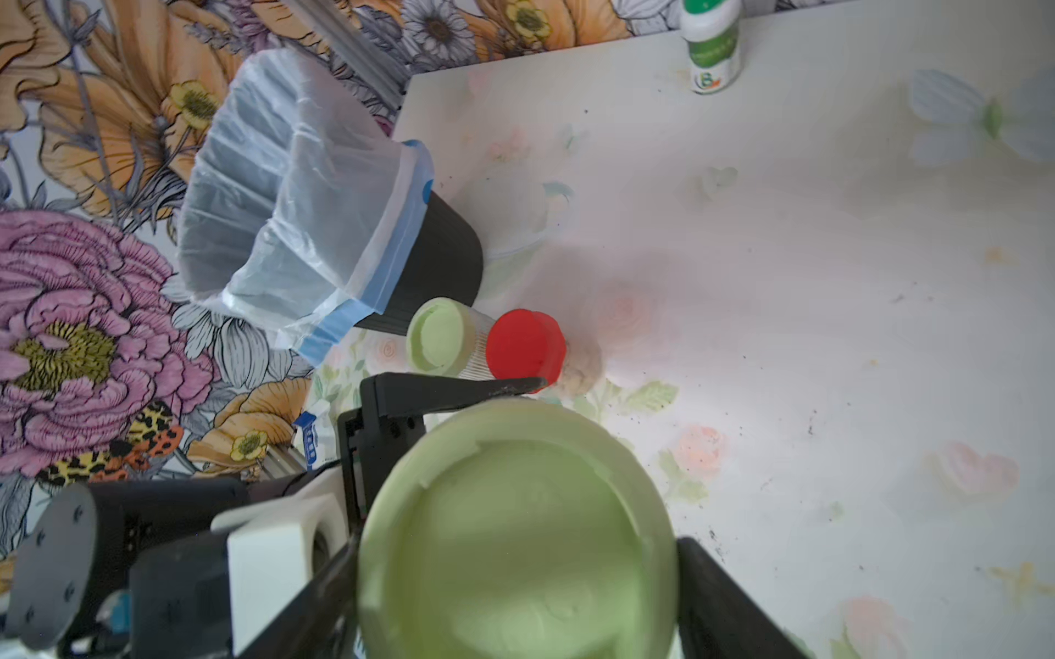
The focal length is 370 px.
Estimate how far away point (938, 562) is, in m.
0.264
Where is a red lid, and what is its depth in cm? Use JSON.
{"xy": [522, 346], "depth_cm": 32.1}
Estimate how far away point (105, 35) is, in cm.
45.8
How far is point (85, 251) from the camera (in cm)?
48.6
